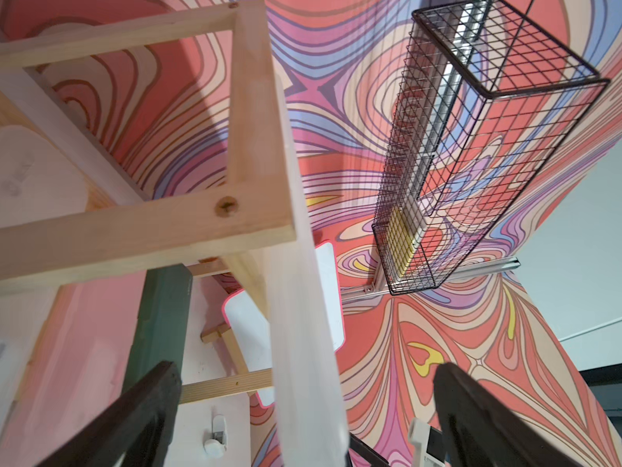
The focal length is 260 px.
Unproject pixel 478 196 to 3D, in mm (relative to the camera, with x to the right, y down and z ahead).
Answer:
(404, -83, 629)

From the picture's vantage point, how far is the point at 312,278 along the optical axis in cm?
9.5

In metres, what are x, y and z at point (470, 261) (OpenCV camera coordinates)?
(0.550, 0.089, 0.898)

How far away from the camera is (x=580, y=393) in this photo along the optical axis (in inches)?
28.25

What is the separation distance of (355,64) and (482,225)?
580 millimetres

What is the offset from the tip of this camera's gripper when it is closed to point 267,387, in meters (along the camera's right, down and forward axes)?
(-0.054, 0.129, 0.229)

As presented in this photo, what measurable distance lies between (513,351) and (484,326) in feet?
0.29

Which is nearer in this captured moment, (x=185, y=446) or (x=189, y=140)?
(x=189, y=140)

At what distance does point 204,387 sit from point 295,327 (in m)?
0.32

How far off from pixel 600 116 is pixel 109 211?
79.1 cm

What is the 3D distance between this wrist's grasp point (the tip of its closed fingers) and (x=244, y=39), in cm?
15.6

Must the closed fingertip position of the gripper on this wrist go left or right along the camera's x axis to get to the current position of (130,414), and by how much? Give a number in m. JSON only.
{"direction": "left", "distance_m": 0.048}

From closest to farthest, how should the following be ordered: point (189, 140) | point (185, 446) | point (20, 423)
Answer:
point (20, 423) → point (189, 140) → point (185, 446)

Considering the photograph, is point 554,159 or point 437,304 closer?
point 554,159

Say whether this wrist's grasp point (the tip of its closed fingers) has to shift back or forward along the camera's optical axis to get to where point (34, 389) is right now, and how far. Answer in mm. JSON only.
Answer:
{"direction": "forward", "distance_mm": 81}

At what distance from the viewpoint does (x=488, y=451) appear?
7.0 centimetres

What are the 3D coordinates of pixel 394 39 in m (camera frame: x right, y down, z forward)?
(0.105, -0.229, 0.326)

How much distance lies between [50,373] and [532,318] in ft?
3.63

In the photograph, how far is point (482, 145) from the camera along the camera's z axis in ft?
1.65

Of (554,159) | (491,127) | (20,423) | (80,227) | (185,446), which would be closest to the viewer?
(80,227)

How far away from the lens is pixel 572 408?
2.306 feet

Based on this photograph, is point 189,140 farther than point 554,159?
No

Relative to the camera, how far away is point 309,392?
0.08 metres

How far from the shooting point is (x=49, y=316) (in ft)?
0.64

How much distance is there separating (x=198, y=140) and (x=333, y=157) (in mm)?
219

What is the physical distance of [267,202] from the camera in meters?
0.08

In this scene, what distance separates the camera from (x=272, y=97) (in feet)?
0.35
